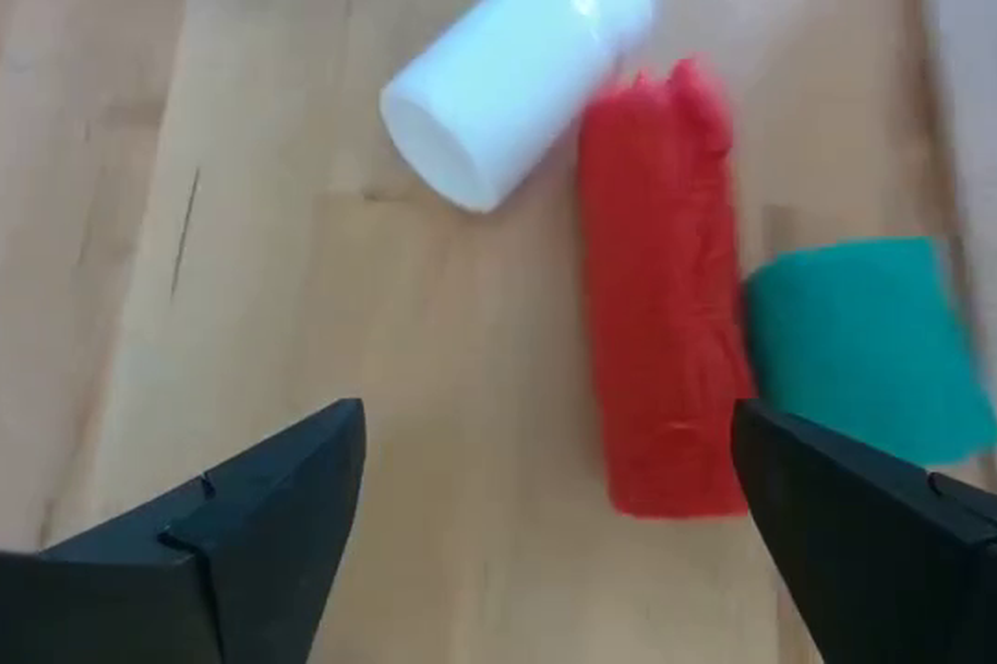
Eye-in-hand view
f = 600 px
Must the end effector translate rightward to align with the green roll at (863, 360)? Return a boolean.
true
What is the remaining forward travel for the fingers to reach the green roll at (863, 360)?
1.1 inches
